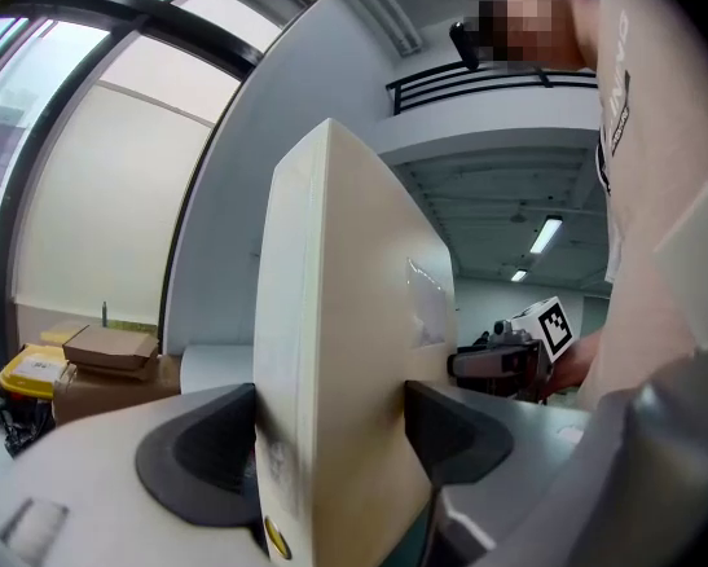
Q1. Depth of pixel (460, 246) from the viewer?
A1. Maybe 402 centimetres.

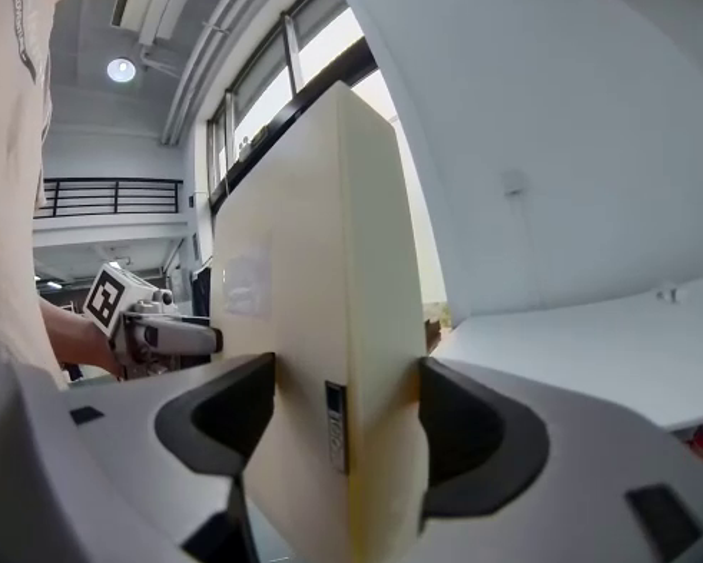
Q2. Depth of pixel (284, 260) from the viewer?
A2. Maybe 11 centimetres.

